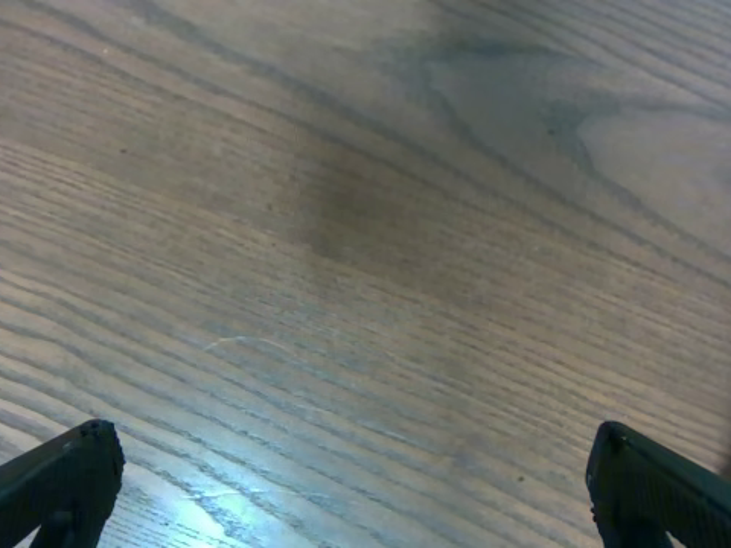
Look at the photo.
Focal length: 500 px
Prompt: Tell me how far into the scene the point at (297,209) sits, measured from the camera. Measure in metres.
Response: 0.248

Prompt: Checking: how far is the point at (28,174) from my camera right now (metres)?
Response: 0.242

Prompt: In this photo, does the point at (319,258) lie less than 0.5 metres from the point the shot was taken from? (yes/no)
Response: Yes

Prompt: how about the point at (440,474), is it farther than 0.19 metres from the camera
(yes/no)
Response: Yes

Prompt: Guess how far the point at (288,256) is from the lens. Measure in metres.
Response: 0.246

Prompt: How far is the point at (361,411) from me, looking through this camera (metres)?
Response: 0.240

